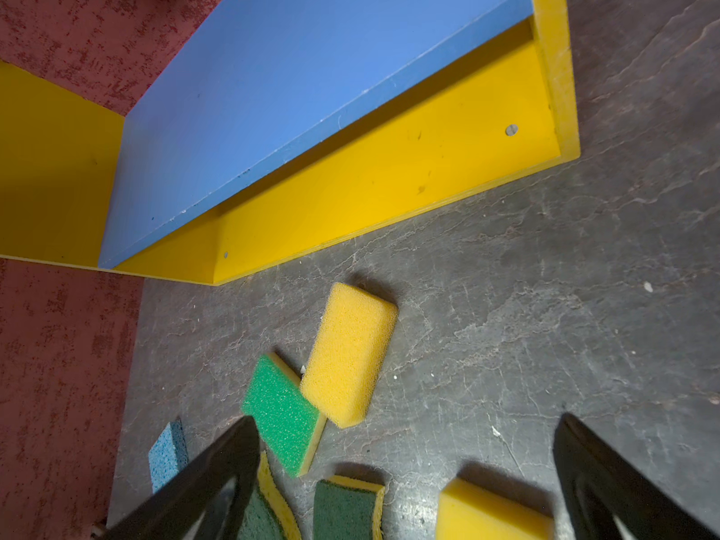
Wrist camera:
| sensor-to-bright green sponge at [288, 419] distance | 31.7 cm |
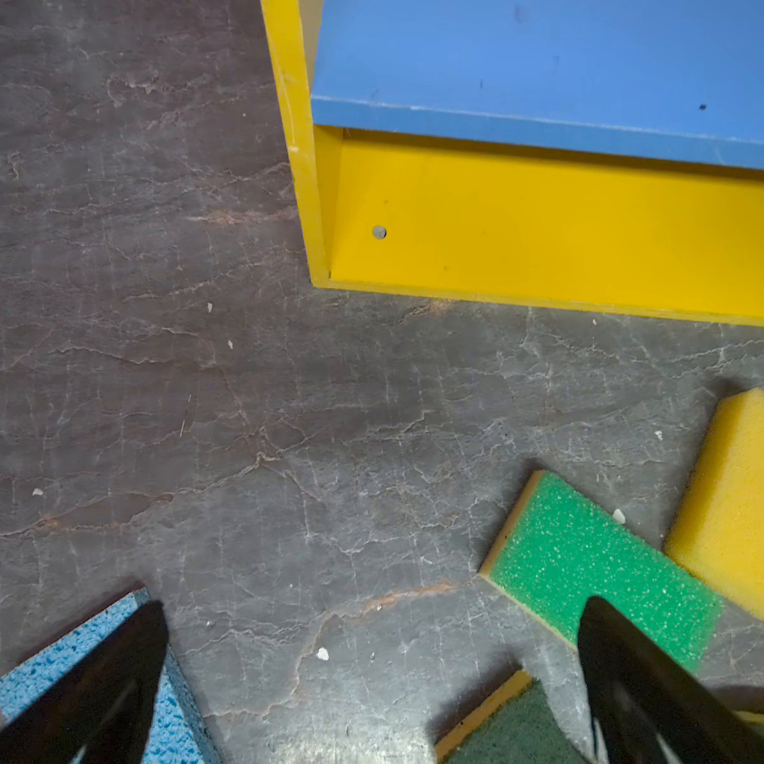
| sensor-to-blue sponge at [179, 736] distance | 21.3 cm |
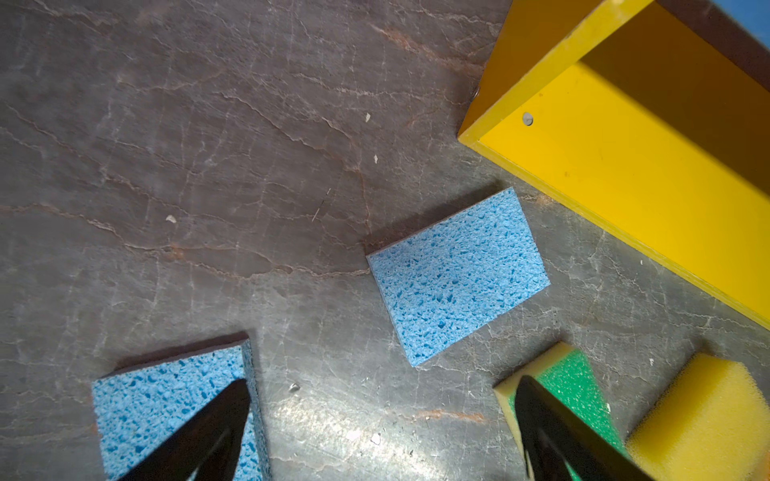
| sensor-to-yellow sponge at [702, 438] distance | 20.6 cm |
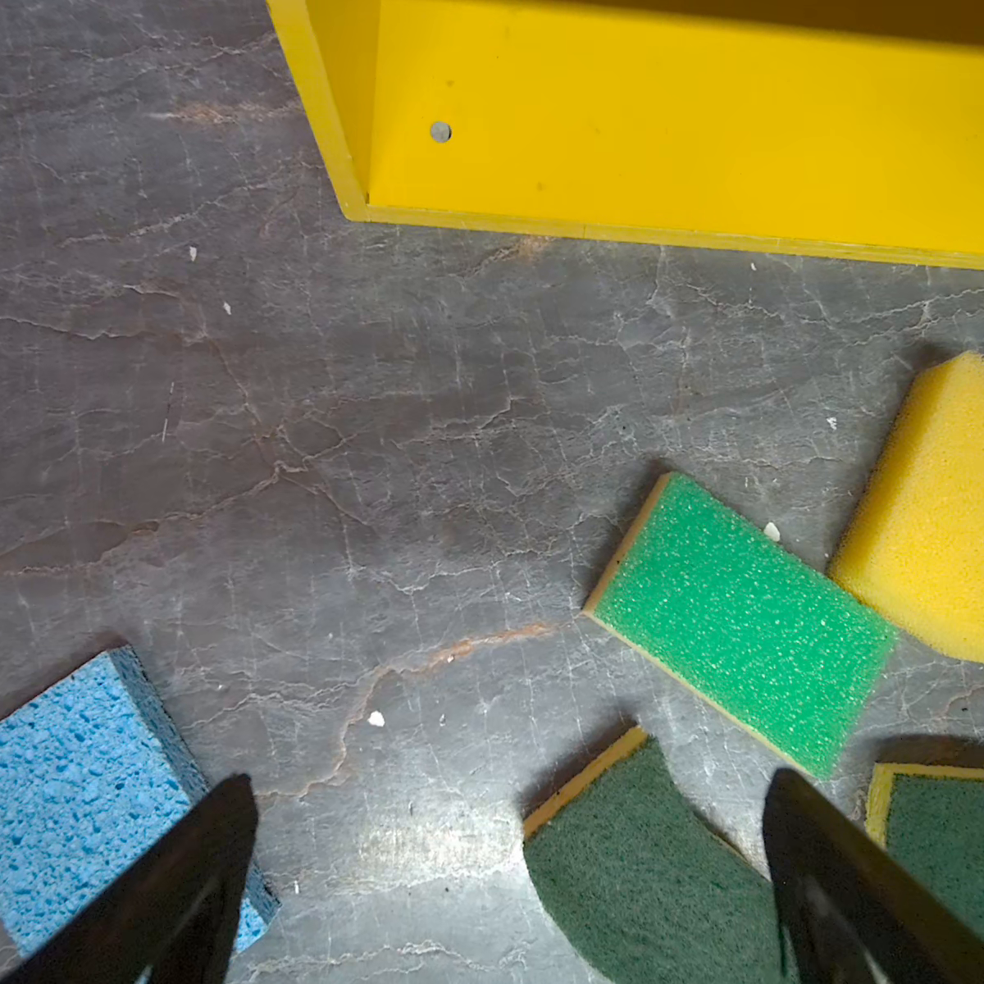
| sensor-to-dark green sponge at [659, 904] distance | 21.1 cm |
